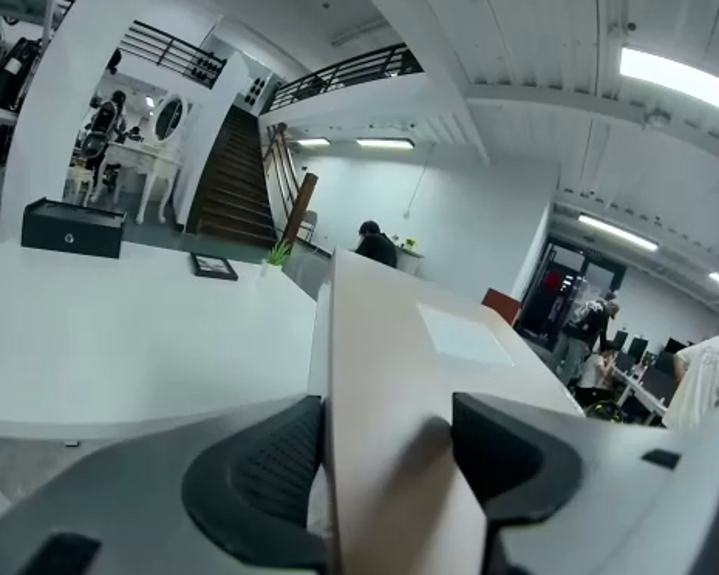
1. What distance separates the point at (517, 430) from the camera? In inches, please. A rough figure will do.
2 inches
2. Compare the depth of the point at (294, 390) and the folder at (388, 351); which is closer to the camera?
the folder at (388, 351)
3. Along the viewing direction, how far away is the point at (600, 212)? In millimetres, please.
2281 millimetres
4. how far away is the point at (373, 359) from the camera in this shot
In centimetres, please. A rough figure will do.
11 centimetres
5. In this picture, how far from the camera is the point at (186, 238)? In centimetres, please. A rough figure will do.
240 centimetres
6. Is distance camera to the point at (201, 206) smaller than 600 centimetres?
yes
